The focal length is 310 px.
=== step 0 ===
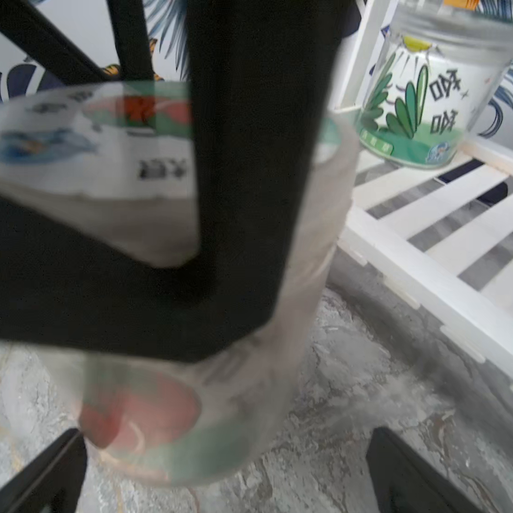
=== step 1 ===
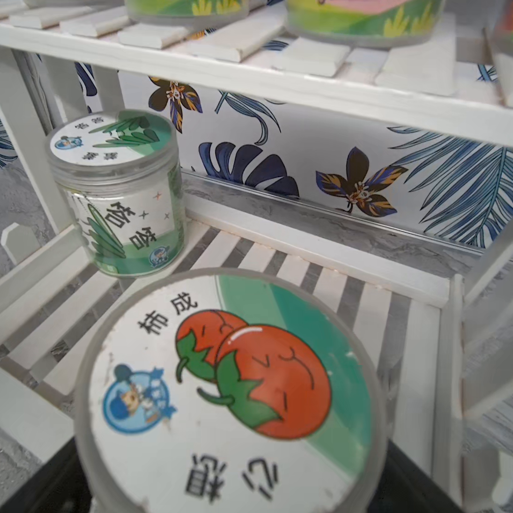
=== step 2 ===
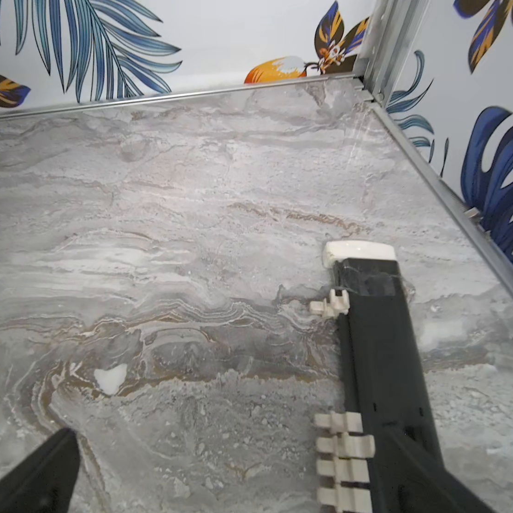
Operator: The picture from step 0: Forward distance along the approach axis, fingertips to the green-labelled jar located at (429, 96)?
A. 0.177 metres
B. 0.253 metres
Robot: A
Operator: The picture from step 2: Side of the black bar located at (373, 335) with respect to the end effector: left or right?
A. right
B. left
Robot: A
